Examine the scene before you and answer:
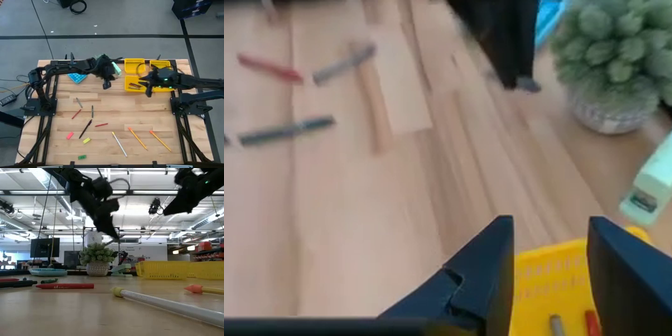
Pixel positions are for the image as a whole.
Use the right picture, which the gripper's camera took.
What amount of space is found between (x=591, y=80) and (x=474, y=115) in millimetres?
139

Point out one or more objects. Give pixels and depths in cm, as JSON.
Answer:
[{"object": "pale green stapler", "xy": [663, 172], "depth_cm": 30.8}, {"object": "potted plant", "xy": [633, 46], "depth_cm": 31.3}]

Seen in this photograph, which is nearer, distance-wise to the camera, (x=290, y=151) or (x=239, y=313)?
(x=239, y=313)

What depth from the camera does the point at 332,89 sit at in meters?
0.482

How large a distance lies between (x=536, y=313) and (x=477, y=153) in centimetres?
16.6

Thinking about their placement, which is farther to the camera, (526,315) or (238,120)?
(238,120)

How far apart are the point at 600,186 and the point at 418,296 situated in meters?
0.334

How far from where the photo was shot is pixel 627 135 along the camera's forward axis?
1.324 feet

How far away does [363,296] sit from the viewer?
0.322m

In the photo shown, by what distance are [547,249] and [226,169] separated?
306 mm

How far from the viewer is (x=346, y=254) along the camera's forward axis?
345 mm

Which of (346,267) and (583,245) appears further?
(346,267)

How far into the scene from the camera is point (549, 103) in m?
0.445

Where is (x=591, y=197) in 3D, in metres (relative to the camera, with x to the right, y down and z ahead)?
(0.131, 0.027, 0.359)

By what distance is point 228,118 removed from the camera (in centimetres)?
46.1

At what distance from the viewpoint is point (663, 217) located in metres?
0.339

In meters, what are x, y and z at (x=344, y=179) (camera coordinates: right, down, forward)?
(-0.092, 0.010, 0.397)

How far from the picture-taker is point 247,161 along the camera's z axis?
419mm
